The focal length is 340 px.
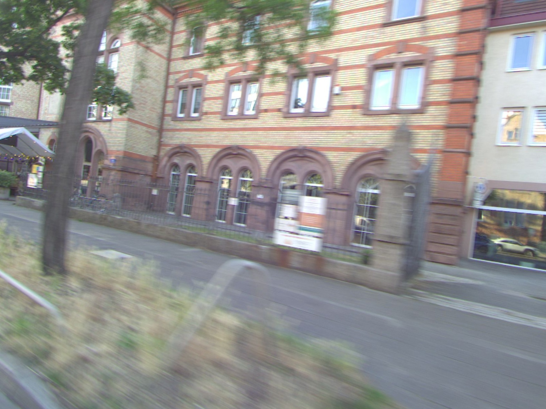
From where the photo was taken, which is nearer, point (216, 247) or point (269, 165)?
point (216, 247)

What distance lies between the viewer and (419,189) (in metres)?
6.75

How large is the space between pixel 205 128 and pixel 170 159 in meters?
2.86

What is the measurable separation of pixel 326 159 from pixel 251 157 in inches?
144

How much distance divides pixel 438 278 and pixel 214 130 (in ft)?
39.4

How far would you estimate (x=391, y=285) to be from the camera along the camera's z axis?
18.8 feet

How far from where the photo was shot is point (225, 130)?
16.0m

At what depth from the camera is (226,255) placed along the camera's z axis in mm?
7804

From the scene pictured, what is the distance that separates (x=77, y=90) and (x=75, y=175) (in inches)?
40.0

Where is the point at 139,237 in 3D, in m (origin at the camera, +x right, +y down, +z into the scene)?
(-3.49, 0.84, 8.87)

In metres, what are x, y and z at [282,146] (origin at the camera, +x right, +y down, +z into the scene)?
(0.40, -2.35, 14.29)

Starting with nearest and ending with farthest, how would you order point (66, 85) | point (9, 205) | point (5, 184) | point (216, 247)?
point (66, 85)
point (216, 247)
point (9, 205)
point (5, 184)

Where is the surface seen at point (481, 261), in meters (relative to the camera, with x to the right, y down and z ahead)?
(8.94, 2.36, 14.22)

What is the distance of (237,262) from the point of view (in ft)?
23.0

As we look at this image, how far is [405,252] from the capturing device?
6.13 metres

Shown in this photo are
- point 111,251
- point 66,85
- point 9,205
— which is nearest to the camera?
point 66,85

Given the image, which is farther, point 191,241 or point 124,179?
point 124,179

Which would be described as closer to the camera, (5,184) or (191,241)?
(191,241)

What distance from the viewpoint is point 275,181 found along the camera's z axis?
572 inches

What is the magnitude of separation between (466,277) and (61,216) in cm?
910

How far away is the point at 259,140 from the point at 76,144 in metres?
11.0

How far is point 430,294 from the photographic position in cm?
601

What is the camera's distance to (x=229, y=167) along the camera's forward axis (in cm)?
1602
